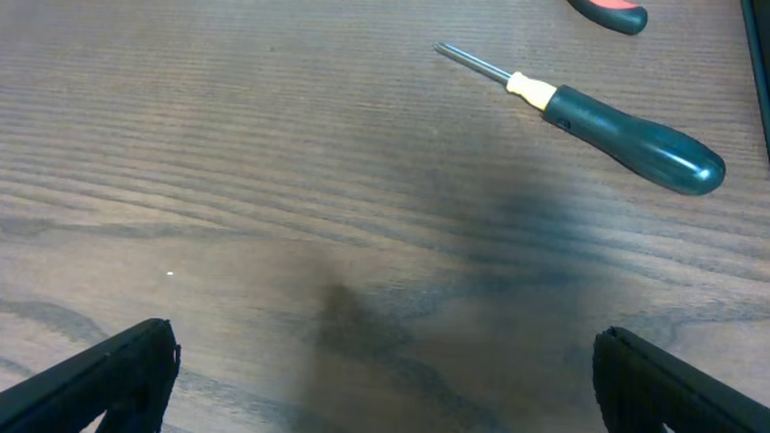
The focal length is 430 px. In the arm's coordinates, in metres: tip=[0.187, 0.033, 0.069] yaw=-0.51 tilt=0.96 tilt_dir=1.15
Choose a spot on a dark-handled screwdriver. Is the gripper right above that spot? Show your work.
Dark-handled screwdriver: at (650, 147)
Going straight down, the gripper lands at: (411, 383)
Gap right in the image ≈ 0.105 m
Gap up in the image ≈ 0.089 m
Image right, in the arm's axes = (cos(yaw), sin(yaw)) = (cos(-0.51), sin(-0.51)) = (0.873, -0.488)
Image up, in the arm's axes = (-sin(yaw), cos(yaw)) = (0.488, 0.873)
Move = gap right × image right + gap up × image up = 0.105 × (0.873, -0.488) + 0.089 × (0.488, 0.873) = (0.135, 0.026) m
Target = tip + move = (0.187, 0.033) + (0.135, 0.026) = (0.322, 0.059) m
Length of the move = √(0.135² + 0.026²) = 0.137 m
Lined up (within 0.02 m)? 0.137 ≥ 0.02, so no
